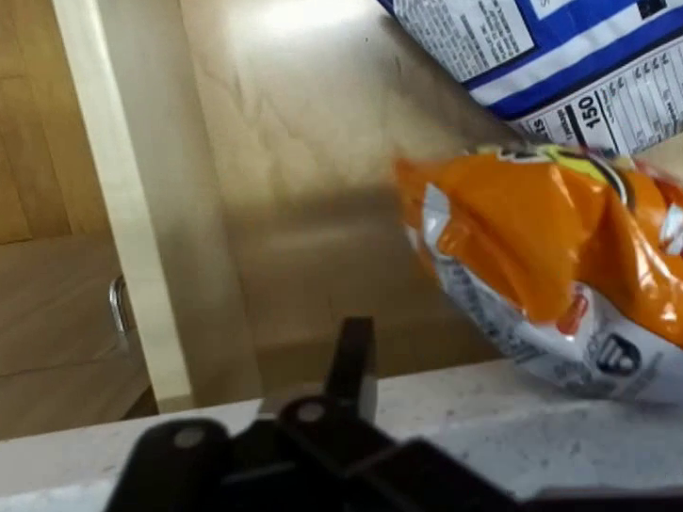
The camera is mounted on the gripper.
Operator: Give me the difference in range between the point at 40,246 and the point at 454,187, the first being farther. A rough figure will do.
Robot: Roughly 755 mm.
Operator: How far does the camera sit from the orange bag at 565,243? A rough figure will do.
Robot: Roughly 150 mm.
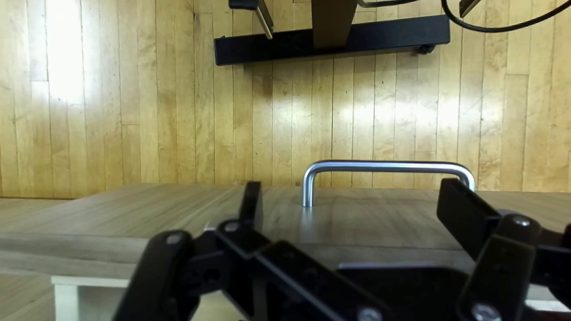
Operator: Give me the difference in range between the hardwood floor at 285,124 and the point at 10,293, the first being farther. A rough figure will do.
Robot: Roughly 558 mm.
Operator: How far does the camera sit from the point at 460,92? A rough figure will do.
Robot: Roughly 903 mm.
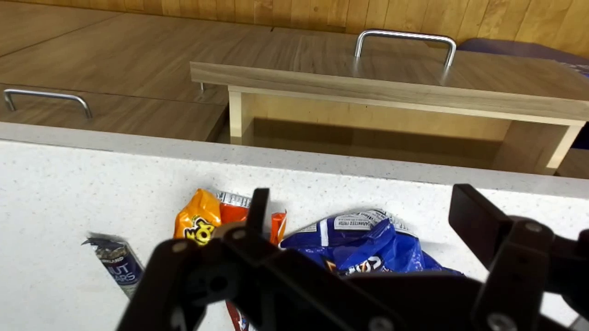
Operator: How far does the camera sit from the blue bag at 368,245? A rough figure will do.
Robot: Roughly 305 mm.
